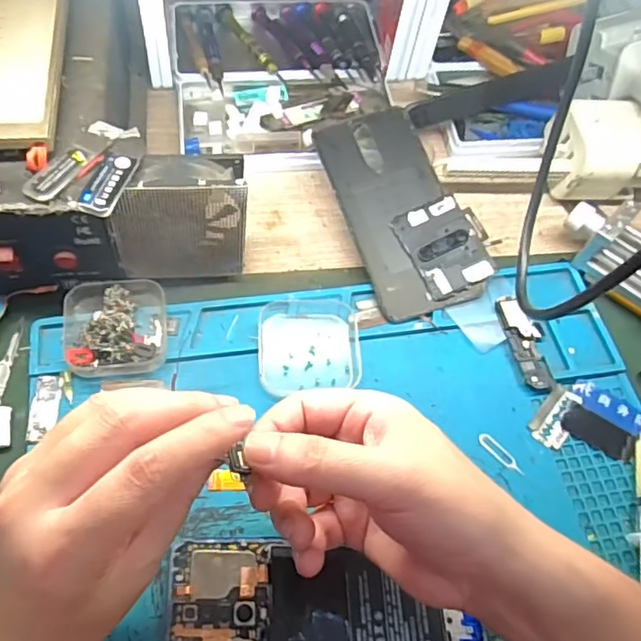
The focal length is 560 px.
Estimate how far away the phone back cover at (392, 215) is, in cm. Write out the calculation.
Endpoints: (364, 114), (443, 308)
True size ≈ 15.1 cm
Size in pixels = sqrt((443 - 364)^2 + (308 - 114)^2) = 209 px
Distance = focal length * true size / size in pixels = 560 * 15.1 / 209 = 40.5 cm
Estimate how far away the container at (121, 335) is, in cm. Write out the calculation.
Endpoints: (62, 332), (168, 332)
True size ≈ 6.6 cm
Size in pixels = 168 - 62 = 106 px
Distance = focal length * true size / size in pixels = 560 * 6.6 / 106 = 34.9 cm
